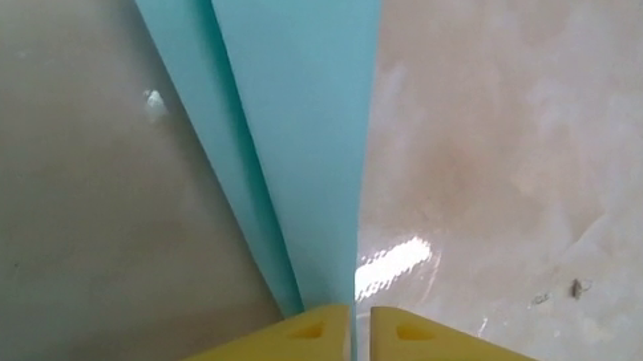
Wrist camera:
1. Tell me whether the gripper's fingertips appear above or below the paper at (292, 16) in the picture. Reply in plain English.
The gripper's fingertips appear below the paper at (292, 16) in the picture.
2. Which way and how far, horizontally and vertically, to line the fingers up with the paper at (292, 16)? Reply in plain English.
Approximately 1.2 centimetres to the left and 5.2 centimetres up.
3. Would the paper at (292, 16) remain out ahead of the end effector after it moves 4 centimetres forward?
no
